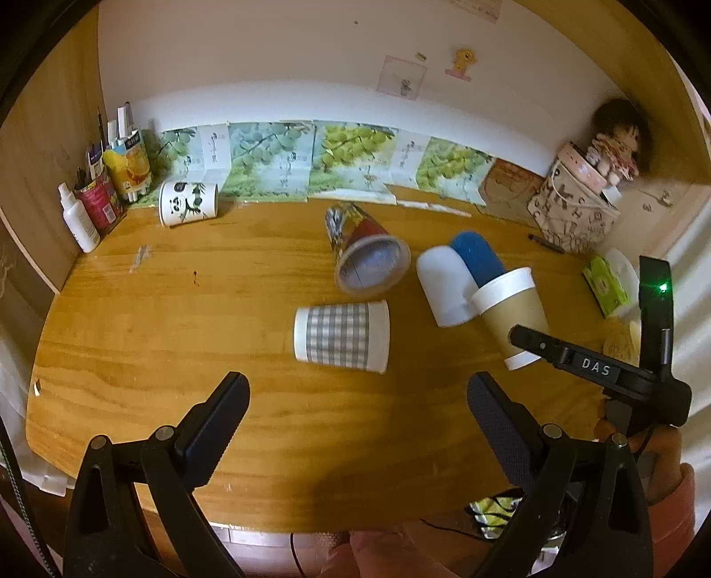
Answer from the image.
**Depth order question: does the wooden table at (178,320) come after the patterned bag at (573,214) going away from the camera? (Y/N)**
N

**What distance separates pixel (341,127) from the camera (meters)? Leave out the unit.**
0.407

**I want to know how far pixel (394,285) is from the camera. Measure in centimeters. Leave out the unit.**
35.1

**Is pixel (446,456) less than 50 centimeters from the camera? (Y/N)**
Y

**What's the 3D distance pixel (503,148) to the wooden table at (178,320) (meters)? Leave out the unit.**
0.633

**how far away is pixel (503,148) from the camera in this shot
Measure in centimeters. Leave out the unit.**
44.2

